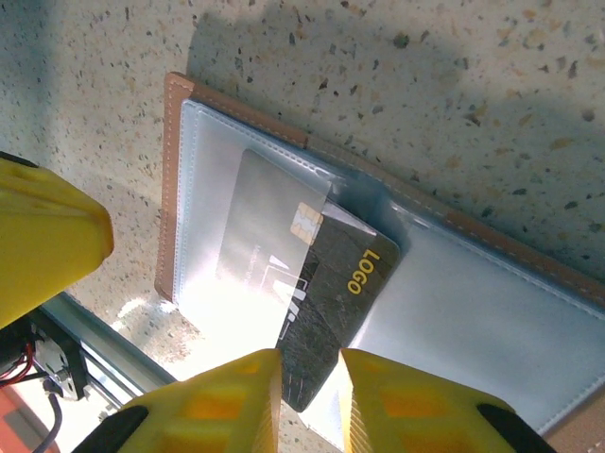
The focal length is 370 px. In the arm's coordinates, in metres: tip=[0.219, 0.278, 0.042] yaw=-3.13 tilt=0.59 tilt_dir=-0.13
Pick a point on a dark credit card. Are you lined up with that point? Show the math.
Dark credit card: at (297, 249)
Spot straight below the gripper: (346, 327)
Offset right in the picture ≈ -0.017 m
Offset up in the picture ≈ 0.020 m
Picture right, in the arm's axes = (cos(yaw), sin(yaw)) = (cos(-3.13), sin(-3.13)) = (-1.000, -0.012)
Picture up, in the arm's axes = (-sin(yaw), cos(yaw)) = (0.012, -1.000)
Move = offset right × picture right + offset up × picture up = -0.017 × (-1.000, -0.012) + 0.020 × (0.012, -1.000) = (0.017, -0.020) m
New position = tip + move = (0.219, 0.278) + (0.017, -0.020) = (0.236, 0.258) m
Length of the move = √(0.017² + (-0.020)²) = 0.026 m
Lined up (within 0.02 m)? 0.026 ≥ 0.02, so no
